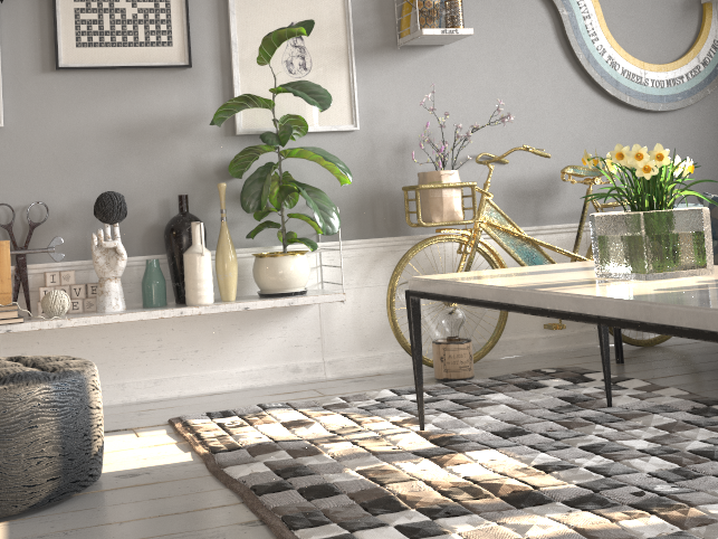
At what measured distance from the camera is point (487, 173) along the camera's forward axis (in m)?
4.74

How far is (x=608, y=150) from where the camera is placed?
196 inches

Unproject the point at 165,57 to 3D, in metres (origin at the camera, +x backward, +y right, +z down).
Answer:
(-4.14, -0.83, -0.91)

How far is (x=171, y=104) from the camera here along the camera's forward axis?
418 centimetres

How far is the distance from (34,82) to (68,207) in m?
0.54

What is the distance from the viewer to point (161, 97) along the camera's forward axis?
416 cm

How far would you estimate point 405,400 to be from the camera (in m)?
3.77

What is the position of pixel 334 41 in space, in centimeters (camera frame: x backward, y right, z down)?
(-442, -11, -103)

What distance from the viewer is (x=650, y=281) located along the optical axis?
256cm

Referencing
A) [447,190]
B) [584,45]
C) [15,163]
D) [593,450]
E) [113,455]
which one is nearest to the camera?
[593,450]

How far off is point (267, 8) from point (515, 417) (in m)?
2.09

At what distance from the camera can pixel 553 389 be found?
151 inches

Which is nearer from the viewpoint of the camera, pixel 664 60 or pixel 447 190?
pixel 447 190

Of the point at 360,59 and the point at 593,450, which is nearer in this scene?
the point at 593,450

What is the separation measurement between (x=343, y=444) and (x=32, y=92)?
2.00 metres

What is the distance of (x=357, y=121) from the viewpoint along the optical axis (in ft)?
14.6

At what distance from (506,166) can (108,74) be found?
193 cm

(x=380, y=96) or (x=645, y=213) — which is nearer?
(x=645, y=213)

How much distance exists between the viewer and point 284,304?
161 inches

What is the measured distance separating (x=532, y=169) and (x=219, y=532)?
9.52 ft

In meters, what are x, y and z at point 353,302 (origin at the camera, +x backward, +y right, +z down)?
(-4.51, -0.03, 0.14)

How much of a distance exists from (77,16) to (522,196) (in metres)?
2.24

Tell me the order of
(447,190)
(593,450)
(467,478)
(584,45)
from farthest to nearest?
(584,45), (447,190), (593,450), (467,478)
